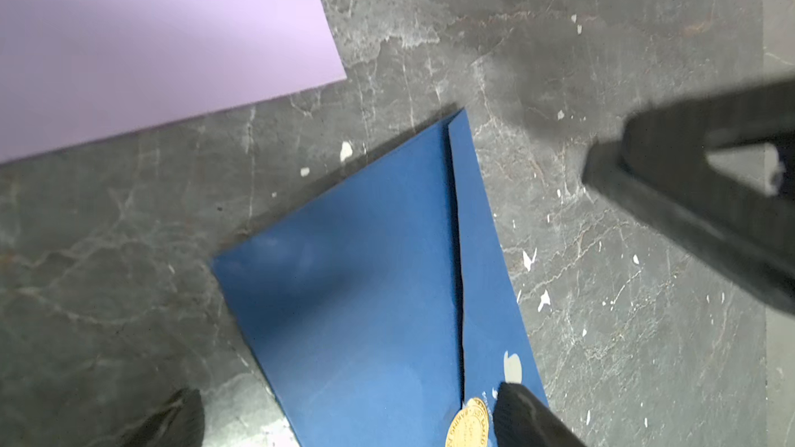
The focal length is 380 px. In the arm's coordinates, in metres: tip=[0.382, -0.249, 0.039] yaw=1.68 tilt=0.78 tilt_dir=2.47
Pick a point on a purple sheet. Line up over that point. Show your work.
Purple sheet: pixel (31, 14)
Spot straight below the gripper: (305, 381)
Error right in the image ≈ -0.066 m
Error up in the image ≈ 0.086 m
Image right, in the arm's axes = (cos(yaw), sin(yaw)) = (cos(1.68), sin(1.68)) = (-0.109, 0.994)
Image up, in the arm's axes = (-sin(yaw), cos(yaw)) = (-0.994, -0.109)
Move = error right × image right + error up × image up = -0.066 × (-0.109, 0.994) + 0.086 × (-0.994, -0.109) = (-0.078, -0.075) m
Target = tip + move = (0.382, -0.249) + (-0.078, -0.075) = (0.304, -0.324) m
Length of the move = √((-0.078)² + (-0.075)²) = 0.108 m
Lined up to begin with (within 0.02 m)? 0.108 ≥ 0.02, so no
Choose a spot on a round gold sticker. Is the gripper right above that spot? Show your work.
Round gold sticker: pixel (468, 433)
Spot straight below the gripper: (305, 381)
Error right in the image ≈ 0.075 m
Error up in the image ≈ -0.036 m
Image right, in the arm's axes = (cos(yaw), sin(yaw)) = (cos(1.68), sin(1.68)) = (-0.109, 0.994)
Image up, in the arm's axes = (-sin(yaw), cos(yaw)) = (-0.994, -0.109)
Move = error right × image right + error up × image up = 0.075 × (-0.109, 0.994) + (-0.036) × (-0.994, -0.109) = (0.028, 0.078) m
Target = tip + move = (0.382, -0.249) + (0.028, 0.078) = (0.410, -0.171) m
Length of the move = √(0.028² + 0.078²) = 0.083 m
Lined up (within 0.02 m)? 0.083 ≥ 0.02, so no
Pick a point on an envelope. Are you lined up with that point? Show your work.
Envelope: pixel (370, 296)
Spot straight below the gripper: (305, 381)
Error right in the image ≈ 0.024 m
Error up in the image ≈ 0.021 m
Image right, in the arm's axes = (cos(yaw), sin(yaw)) = (cos(1.68), sin(1.68)) = (-0.109, 0.994)
Image up, in the arm's axes = (-sin(yaw), cos(yaw)) = (-0.994, -0.109)
Move = error right × image right + error up × image up = 0.024 × (-0.109, 0.994) + 0.021 × (-0.994, -0.109) = (-0.023, 0.022) m
Target = tip + move = (0.382, -0.249) + (-0.023, 0.022) = (0.359, -0.227) m
Length of the move = √((-0.023)² + 0.022²) = 0.032 m
Lined up (within 0.02 m)? 0.032 ≥ 0.02, so no
